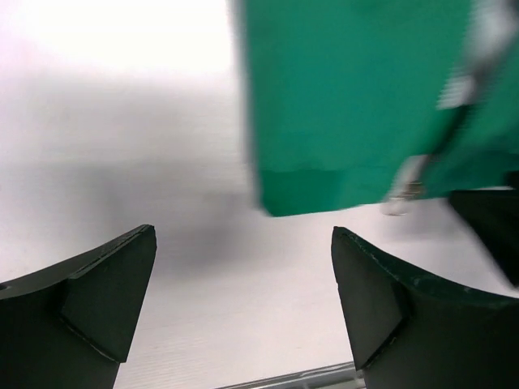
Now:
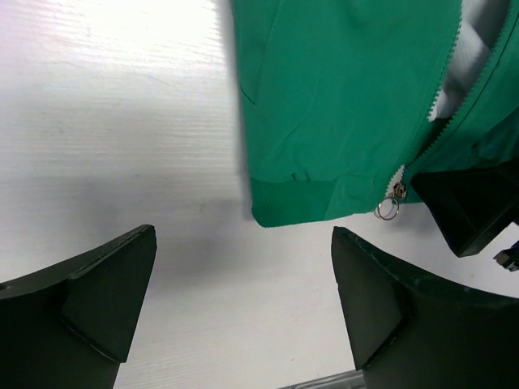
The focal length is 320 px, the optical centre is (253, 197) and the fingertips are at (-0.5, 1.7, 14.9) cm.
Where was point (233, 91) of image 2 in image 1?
[240, 77]
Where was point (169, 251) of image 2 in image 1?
[174, 240]
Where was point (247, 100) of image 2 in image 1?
[256, 87]
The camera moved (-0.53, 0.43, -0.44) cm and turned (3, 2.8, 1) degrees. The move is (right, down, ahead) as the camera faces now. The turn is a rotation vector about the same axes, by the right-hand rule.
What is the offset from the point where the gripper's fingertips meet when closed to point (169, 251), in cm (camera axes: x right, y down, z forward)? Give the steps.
In image 1: (174, 240)
Lens distortion: small, but the point shifts too little to triangulate reliably
Depth by eye: about 22.7 cm
Right of the camera = (x - centre x) * depth / focal length = (169 - 253) * 22.7 / 320 = -6.0 cm
Down from the camera = (y - centre y) * depth / focal length = (251 - 197) * 22.7 / 320 = 3.8 cm
Offset = (right, down, depth) - fingertips = (-6.0, 3.8, 22.7) - (-0.5, 1.7, 14.9) = (-5.5, 2.1, 7.8) cm
Would closing now pinch that exact spot? no
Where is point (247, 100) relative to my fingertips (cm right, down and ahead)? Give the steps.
In image 1: (256, 87)
Lens distortion: small
Corrected for the turn = (256, 87) rotated by (-3, -2.8, -1) degrees = (239, 105)
Shift in x = 239 - 247 = -8 px, too small to triangulate
Depth by eye: about 19.0 cm
Right of the camera = (x - centre x) * depth / focal length = (247 - 253) * 19.0 / 320 = -0.4 cm
Down from the camera = (y - centre y) * depth / focal length = (100 - 197) * 19.0 / 320 = -5.8 cm
Offset = (right, down, depth) - fingertips = (-0.4, -5.8, 19.0) - (-0.5, 1.7, 14.9) = (0.1, -7.5, 4.1) cm
Would closing now pinch that exact spot? no
